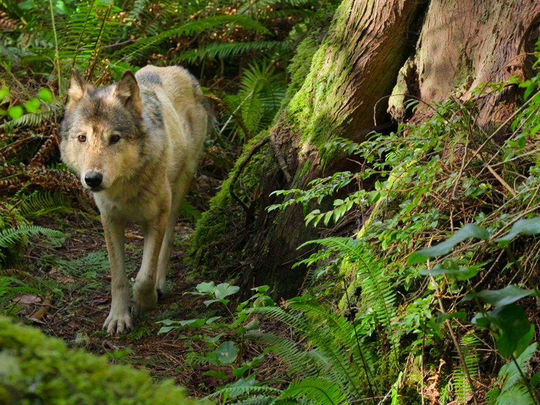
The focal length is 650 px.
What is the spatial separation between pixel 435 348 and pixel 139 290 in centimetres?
393

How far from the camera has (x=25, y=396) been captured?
1.49 m

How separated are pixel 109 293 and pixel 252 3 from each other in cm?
685

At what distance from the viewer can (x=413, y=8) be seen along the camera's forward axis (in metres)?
6.31

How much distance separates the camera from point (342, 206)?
465cm

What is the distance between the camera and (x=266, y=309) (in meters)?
4.57

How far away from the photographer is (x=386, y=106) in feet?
21.6

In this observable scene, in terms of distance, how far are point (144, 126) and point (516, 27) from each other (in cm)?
399

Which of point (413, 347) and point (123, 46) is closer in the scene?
point (413, 347)

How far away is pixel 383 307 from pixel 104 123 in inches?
152

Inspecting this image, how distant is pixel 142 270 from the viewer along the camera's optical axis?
7.26 m

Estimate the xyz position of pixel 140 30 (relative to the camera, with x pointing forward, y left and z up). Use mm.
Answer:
(11864, 2368, 3162)

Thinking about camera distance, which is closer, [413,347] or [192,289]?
[413,347]

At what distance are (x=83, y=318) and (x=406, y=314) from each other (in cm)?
422

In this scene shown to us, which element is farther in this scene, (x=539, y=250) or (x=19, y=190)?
(x=19, y=190)

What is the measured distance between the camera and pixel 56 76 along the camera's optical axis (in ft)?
34.0

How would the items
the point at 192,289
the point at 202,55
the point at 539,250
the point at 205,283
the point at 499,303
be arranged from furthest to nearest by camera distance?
the point at 202,55 > the point at 192,289 > the point at 205,283 > the point at 539,250 > the point at 499,303

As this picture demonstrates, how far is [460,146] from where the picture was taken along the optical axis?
4795mm

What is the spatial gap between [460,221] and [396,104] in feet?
6.49

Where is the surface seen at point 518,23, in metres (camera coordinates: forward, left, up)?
(5.21, -1.95, 1.41)

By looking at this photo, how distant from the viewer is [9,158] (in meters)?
9.51

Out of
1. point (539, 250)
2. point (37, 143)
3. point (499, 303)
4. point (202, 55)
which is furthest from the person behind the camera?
point (202, 55)

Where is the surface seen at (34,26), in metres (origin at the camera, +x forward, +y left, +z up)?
(11.65, 4.27, 3.19)
